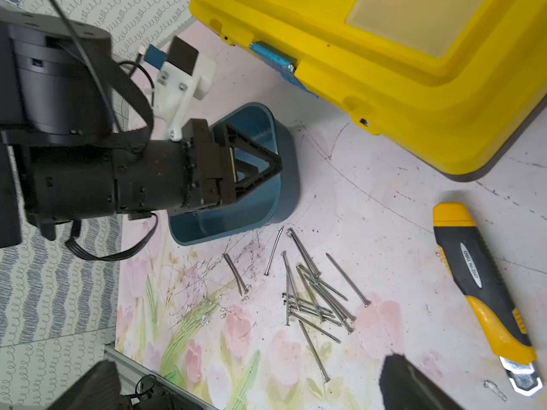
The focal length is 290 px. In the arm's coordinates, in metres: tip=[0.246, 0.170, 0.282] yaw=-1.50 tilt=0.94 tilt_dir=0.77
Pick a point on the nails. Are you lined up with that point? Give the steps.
Nails: pixel (312, 296)
Where the gripper would land if lowered straight down: (426, 306)
Gap right in the picture ≈ -0.130 m
Gap up in the picture ≈ 0.003 m
Picture right, in the arm's axes = (cos(yaw), sin(yaw)) = (cos(-1.50), sin(-1.50)) = (0.071, -0.997)
Picture up, in the arm's axes = (-sin(yaw), cos(yaw)) = (0.997, 0.071)
Move = gap right · picture right + gap up · picture up = -0.130 · (0.071, -0.997) + 0.003 · (0.997, 0.071) = (-0.006, 0.130) m
Goal = tip + move = (0.246, 0.170) + (-0.006, 0.130) = (0.240, 0.300) m
Length of the move = √((-0.006)² + 0.130²) = 0.130 m
Lined up (within 0.02 m)? 0.130 ≥ 0.02, so no
